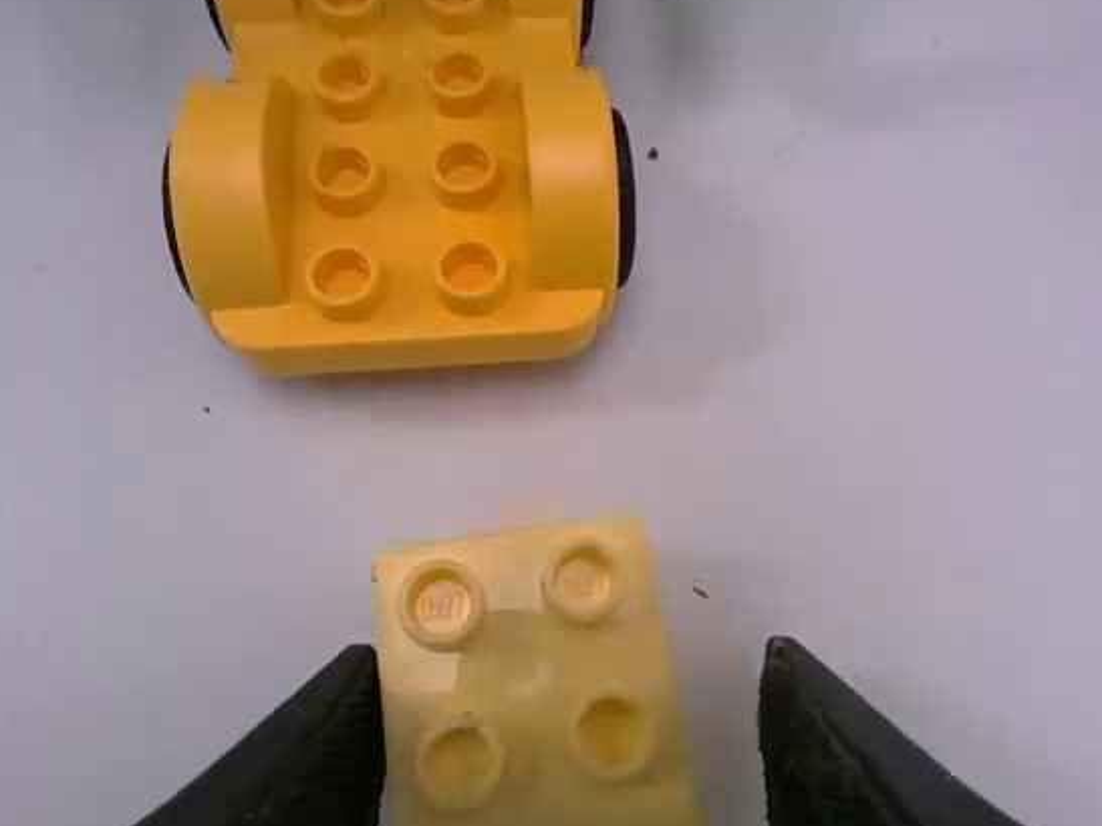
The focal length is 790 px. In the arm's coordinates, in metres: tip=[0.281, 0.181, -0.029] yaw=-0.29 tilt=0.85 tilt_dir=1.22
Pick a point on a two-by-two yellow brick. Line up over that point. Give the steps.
Two-by-two yellow brick: pixel (534, 814)
Going straight down, the gripper lands at: (572, 687)
Error right in the picture ≈ -0.004 m
Error up in the picture ≈ -0.014 m
Picture right, in the arm's axes = (cos(yaw), sin(yaw)) = (cos(-0.29), sin(-0.29)) = (0.958, -0.286)
Picture up, in the arm's axes = (-sin(yaw), cos(yaw)) = (0.286, 0.958)
Move = error right × picture right + error up × picture up = -0.004 × (0.958, -0.286) + (-0.014) × (0.286, 0.958) = (-0.008, -0.012) m
New position = tip + move = (0.281, 0.181) + (-0.008, -0.012) = (0.273, 0.169) m
Distance to move = √((-0.008)² + (-0.012)²) = 0.014 m
Lined up to begin with (within 0.02 m)? 0.014 < 0.02, so yes
